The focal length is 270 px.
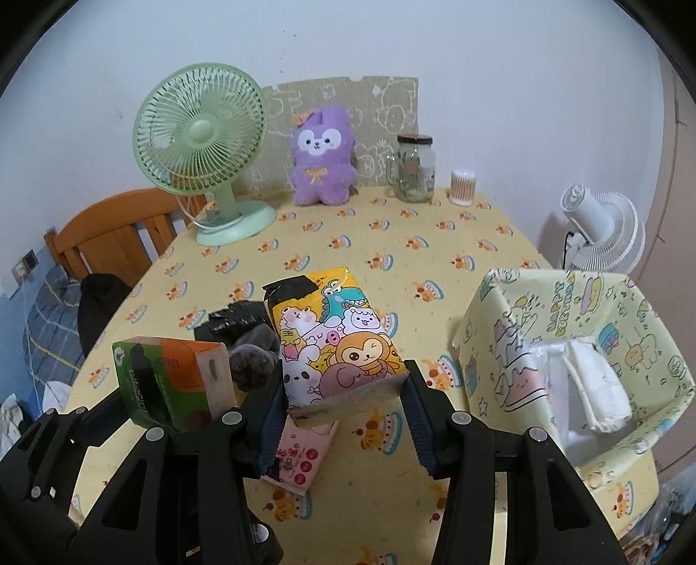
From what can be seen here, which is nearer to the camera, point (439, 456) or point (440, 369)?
point (439, 456)

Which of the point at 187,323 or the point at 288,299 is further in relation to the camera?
the point at 187,323

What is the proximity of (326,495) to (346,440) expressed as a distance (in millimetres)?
47

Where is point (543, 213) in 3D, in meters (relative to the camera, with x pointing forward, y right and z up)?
(0.621, 0.601, 0.260)

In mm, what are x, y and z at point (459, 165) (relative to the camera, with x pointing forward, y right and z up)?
(565, 282, 333)

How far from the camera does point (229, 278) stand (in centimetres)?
36.1

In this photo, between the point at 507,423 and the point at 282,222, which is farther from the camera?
the point at 282,222

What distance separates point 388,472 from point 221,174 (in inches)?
17.24

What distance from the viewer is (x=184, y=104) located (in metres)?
0.251

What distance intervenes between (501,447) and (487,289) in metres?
0.123

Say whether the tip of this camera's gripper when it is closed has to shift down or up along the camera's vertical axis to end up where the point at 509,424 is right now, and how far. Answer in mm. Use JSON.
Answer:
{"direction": "down", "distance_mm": 33}

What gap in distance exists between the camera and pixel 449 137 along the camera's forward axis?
52.0 cm

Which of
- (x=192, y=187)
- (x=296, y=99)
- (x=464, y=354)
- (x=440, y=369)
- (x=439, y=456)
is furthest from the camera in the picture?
(x=296, y=99)

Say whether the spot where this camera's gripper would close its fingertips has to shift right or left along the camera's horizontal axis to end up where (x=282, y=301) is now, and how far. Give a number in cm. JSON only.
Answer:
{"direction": "left", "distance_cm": 3.2}

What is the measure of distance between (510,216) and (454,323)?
22.94 inches

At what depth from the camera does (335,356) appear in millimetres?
104

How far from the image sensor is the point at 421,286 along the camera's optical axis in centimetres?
31.6

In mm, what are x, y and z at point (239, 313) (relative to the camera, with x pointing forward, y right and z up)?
(239, -100, -13)

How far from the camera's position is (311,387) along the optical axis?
96 mm

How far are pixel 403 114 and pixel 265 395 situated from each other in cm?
62.8

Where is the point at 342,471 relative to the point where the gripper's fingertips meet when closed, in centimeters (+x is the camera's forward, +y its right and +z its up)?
(3.7, -0.3, -8.9)

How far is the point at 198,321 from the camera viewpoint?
0.296 metres

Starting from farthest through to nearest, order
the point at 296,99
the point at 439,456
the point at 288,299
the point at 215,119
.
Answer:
the point at 296,99, the point at 215,119, the point at 288,299, the point at 439,456

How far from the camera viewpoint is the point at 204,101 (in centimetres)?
26.2

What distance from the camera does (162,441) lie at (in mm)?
58

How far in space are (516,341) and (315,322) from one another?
0.107 m

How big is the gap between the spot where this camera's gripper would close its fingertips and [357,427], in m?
0.092
